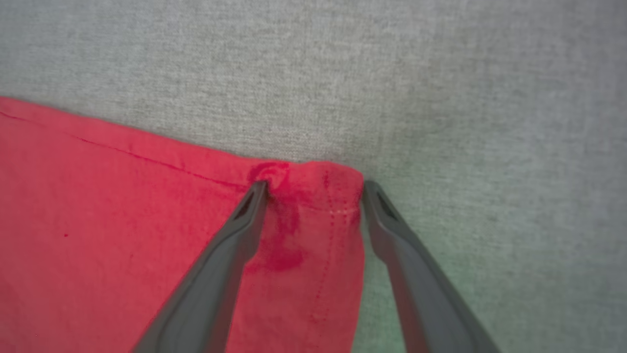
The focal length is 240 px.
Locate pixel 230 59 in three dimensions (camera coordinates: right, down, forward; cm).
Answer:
(-3.5, -4.9, 10.1)

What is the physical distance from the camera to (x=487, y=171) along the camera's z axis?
0.09 meters

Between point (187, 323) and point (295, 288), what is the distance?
0.05m

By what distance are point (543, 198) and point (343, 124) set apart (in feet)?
0.27

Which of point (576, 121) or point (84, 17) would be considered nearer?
point (576, 121)

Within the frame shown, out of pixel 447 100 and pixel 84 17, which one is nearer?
pixel 447 100

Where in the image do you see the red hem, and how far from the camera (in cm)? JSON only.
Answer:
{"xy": [323, 182], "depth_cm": 9.4}

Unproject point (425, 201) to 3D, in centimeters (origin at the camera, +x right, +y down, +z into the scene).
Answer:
(4.4, 1.0, 9.2)

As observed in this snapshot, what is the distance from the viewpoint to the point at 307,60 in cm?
9.7

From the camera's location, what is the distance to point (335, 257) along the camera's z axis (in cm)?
9.7

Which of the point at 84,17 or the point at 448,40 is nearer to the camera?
the point at 448,40

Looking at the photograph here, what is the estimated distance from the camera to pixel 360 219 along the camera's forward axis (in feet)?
0.32

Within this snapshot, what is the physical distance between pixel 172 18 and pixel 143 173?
7.1 cm

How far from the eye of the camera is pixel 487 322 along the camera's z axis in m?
0.09

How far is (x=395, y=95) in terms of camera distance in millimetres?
93

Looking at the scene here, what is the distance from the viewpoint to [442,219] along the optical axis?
0.301 ft

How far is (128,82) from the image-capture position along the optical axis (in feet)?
0.35

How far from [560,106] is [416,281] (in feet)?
0.29
